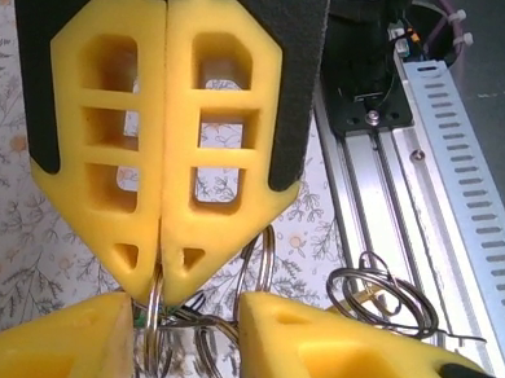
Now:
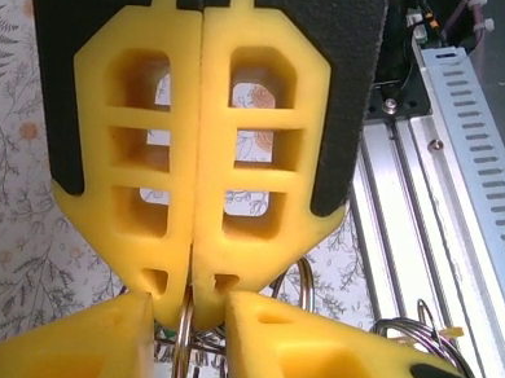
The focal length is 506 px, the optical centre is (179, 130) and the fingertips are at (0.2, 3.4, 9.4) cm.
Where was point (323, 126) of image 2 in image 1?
[276, 105]
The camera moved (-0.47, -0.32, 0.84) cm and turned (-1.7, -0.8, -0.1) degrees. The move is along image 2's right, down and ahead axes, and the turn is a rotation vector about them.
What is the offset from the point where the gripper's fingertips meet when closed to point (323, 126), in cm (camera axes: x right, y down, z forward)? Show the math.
In image 1: (276, 105)
Lens distortion: small
Corrected for the turn = (276, 105) rotated by (1.7, 0.8, 0.1) degrees = (284, 90)
Disparity in x = 284 − 323 = -39 px
Pixels from centre = 284 − 179 = 105 px
Depth = (focal length × move right − pixels from centre × move ahead) ÷ disparity = (506 × (-0.47) − 105 × 0.84) ÷ (-39) = (-237.82 − 88.2) ÷ (-39) = -326.02 ÷ (-39) = 8.4 cm
Right of the camera = (x − centre x) × depth ÷ focal length = (323 − 179) × 8.4 ÷ 506 = 2.4 cm
Down from the camera = (y − centre y) × depth ÷ focal length = (126 − 130) × 8.4 ÷ 506 = -0.1 cm
From the fingertips = (right, down, depth) − fingertips = (2.4, -0.1, 8.4) − (0.2, 3.4, 9.4) = (2.2, -3.5, -1.0) cm
Would closing now pinch that exact spot? no
